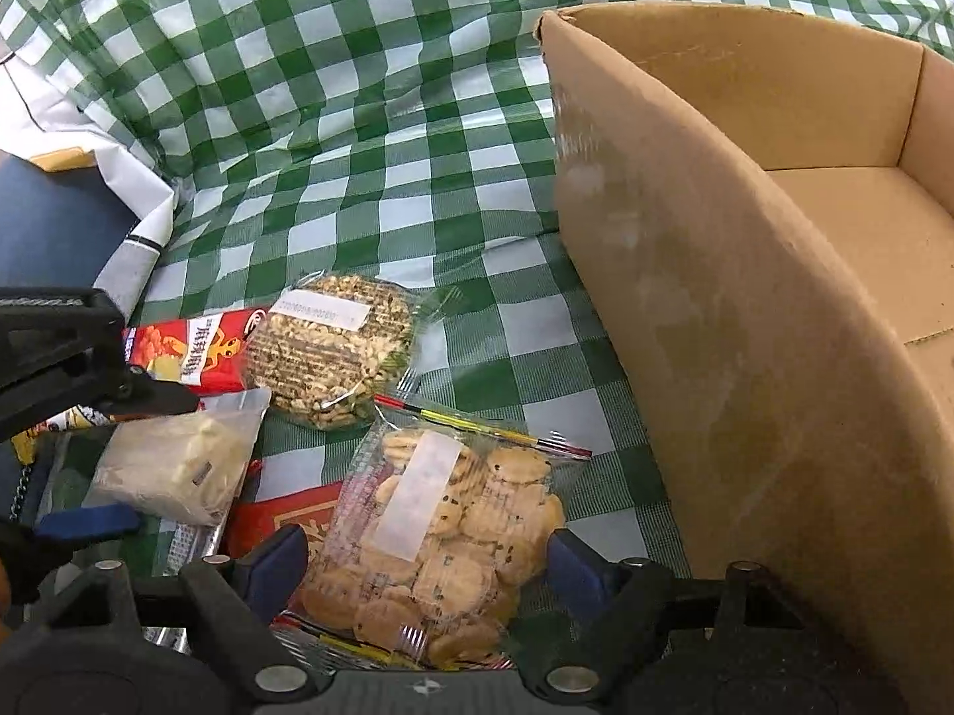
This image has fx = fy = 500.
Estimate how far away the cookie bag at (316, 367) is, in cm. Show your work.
True size ≈ 8.0 cm
Opposite edges: (282, 415), (381, 281)
Size in the image = √((381 − 282)² + (415 − 281)²) = 167 px
Distance = focal length × true size ÷ size in the image = 500 × 8.0 ÷ 167 = 24.0 cm
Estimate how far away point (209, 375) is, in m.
0.254
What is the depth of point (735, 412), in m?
0.104
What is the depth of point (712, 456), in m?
0.125
